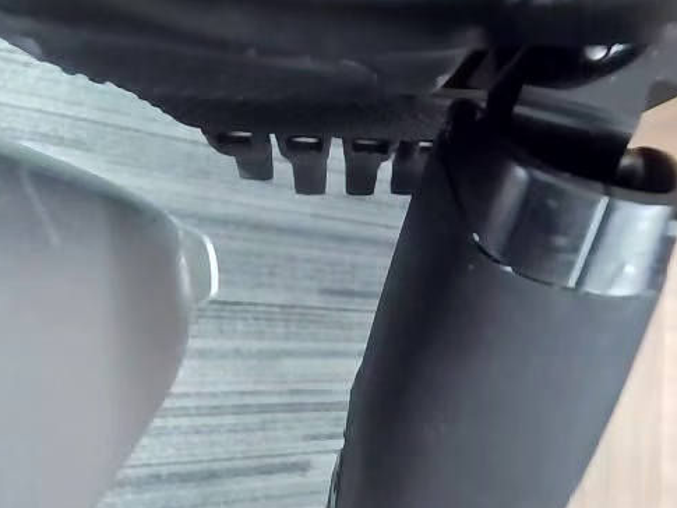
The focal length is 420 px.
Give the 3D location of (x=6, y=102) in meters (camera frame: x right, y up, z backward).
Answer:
(-0.341, 0.156, -0.455)

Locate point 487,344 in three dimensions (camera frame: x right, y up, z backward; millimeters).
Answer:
(16, -10, -44)

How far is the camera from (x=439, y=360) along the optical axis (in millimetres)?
48

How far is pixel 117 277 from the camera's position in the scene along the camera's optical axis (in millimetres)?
130

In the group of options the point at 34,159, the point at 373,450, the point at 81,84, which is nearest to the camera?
the point at 373,450

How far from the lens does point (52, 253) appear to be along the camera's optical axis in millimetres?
109

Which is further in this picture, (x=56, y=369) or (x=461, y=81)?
(x=56, y=369)

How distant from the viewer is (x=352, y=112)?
77 millimetres

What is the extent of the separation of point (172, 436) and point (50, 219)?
0.45 metres

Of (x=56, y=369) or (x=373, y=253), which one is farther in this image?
(x=373, y=253)

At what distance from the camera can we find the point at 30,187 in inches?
4.03

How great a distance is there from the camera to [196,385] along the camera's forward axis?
0.50 metres

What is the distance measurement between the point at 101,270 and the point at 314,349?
1.439 feet

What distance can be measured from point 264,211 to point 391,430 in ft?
1.62

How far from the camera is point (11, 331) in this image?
0.339 feet

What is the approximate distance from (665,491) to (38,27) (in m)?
0.87

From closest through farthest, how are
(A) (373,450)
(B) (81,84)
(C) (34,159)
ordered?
(A) (373,450) → (C) (34,159) → (B) (81,84)

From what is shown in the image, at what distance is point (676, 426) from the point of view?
60.4cm

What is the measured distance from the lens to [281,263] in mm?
535

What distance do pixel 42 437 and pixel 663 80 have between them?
0.16 metres

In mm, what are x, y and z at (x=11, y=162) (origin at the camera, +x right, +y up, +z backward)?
(-72, 20, -98)

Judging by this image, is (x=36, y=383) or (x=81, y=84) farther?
(x=81, y=84)

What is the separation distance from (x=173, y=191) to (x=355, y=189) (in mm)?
404
